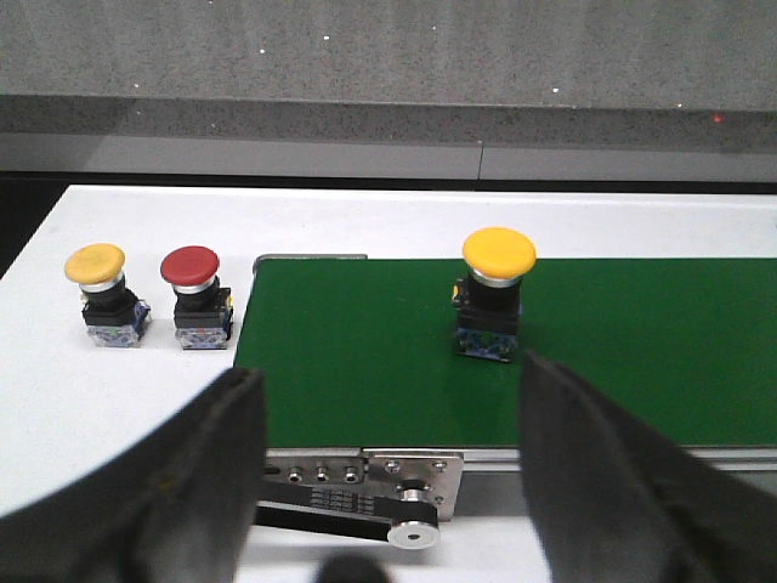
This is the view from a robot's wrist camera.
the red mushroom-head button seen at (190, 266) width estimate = 4 centimeters
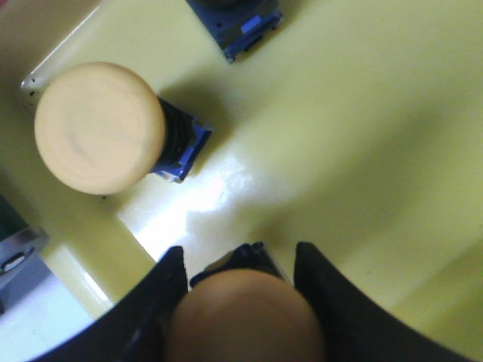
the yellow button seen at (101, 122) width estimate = 4 centimeters
